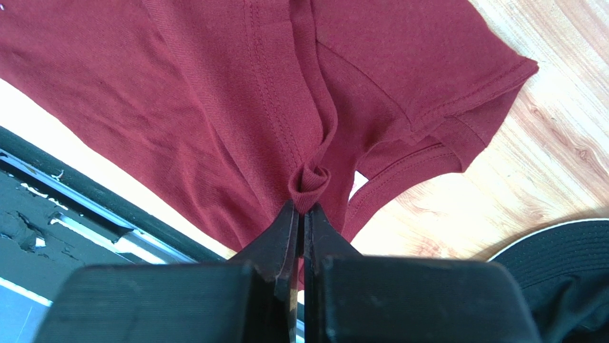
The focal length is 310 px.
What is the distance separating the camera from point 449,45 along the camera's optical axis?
192mm

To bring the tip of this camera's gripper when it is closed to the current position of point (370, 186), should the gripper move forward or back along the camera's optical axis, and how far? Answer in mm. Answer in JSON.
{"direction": "forward", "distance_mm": 88}

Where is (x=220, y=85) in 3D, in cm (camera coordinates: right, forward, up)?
(-5.0, 18.9, 5.2)

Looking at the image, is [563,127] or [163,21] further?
[563,127]

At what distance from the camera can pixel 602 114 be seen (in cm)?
21.4

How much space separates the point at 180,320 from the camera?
0.03 m

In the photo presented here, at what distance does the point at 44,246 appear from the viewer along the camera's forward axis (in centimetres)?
27.9

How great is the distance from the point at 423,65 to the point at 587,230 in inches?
7.67

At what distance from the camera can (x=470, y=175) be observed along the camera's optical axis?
238 millimetres

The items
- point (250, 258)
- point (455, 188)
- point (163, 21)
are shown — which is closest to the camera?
point (250, 258)

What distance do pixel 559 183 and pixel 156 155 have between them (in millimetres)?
313

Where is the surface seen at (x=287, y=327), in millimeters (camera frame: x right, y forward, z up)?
(-3, 65, -33)

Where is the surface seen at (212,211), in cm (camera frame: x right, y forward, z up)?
(-7.0, 24.6, -3.3)

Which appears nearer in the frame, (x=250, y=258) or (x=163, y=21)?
(x=250, y=258)

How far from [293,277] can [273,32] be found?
155 millimetres

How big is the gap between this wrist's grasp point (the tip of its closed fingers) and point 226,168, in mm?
107

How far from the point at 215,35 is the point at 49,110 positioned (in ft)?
0.46

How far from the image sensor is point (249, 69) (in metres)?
0.19

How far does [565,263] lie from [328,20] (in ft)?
0.92

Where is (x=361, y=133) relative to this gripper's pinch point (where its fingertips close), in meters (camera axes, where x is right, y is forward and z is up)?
(0.044, 0.066, 0.043)

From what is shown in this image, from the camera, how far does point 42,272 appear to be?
11.41 inches

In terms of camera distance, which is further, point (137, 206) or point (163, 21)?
point (137, 206)

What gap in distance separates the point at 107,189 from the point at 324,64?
0.714ft

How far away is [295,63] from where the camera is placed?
19.1 cm

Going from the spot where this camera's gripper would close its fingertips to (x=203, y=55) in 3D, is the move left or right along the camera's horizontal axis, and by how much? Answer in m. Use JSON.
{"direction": "left", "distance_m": 0.058}

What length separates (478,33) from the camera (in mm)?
189

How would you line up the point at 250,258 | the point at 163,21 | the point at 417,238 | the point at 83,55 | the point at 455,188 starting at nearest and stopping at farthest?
the point at 250,258 < the point at 163,21 < the point at 83,55 < the point at 455,188 < the point at 417,238
